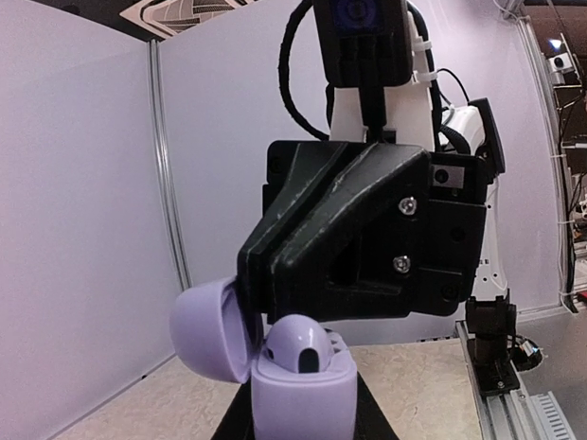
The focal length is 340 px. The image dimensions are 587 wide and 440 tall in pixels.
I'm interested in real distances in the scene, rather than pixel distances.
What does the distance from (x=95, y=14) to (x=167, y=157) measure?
212.8 cm

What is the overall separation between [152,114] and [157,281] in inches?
19.25

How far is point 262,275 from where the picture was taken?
83 millimetres

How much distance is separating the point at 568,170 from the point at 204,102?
37.44 inches

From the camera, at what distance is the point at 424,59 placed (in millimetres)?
129

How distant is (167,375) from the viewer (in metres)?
0.703

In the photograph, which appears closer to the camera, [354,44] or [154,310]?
[354,44]

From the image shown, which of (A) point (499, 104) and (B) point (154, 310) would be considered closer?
(A) point (499, 104)

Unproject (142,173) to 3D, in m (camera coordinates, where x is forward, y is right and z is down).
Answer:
(0.859, -0.419, -0.128)

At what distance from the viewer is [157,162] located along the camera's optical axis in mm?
920

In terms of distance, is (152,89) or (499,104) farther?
(152,89)

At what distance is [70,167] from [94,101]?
19.2 centimetres

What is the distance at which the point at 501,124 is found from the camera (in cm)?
64.0

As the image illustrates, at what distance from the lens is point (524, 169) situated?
0.634 metres

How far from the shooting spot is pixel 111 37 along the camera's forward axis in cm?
74.4

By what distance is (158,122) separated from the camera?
3.016 ft

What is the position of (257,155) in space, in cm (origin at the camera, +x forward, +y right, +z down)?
(84.6, -9.1, -16.5)

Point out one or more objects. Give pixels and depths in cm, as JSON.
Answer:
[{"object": "lilac charging case", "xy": [301, 396], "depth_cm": 5.7}]
